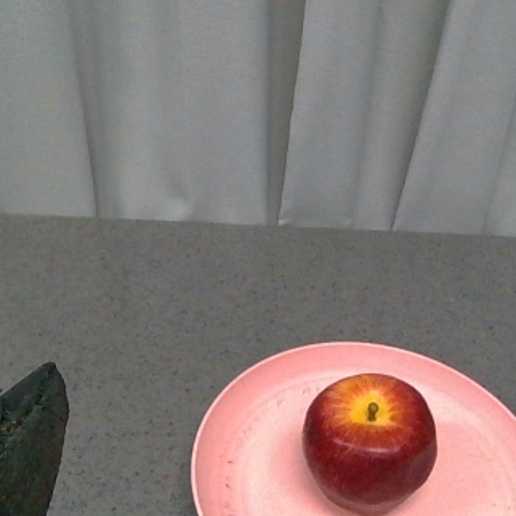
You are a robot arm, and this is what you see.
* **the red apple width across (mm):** 78
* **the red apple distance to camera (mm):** 360
